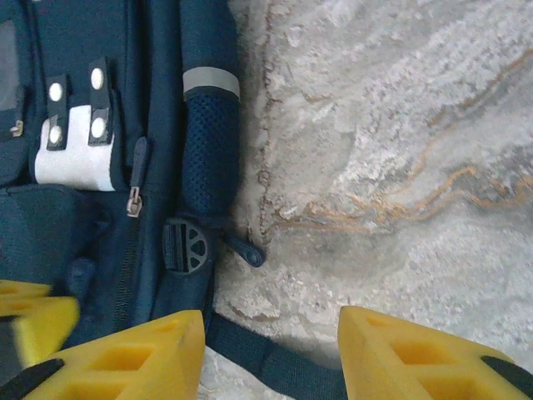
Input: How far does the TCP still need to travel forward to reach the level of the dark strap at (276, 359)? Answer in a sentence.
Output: To be level with the dark strap at (276, 359), the gripper must still advance 6.1 cm.
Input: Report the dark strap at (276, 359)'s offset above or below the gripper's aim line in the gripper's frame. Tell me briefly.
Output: It's 9.2 cm down in the gripper's frame.
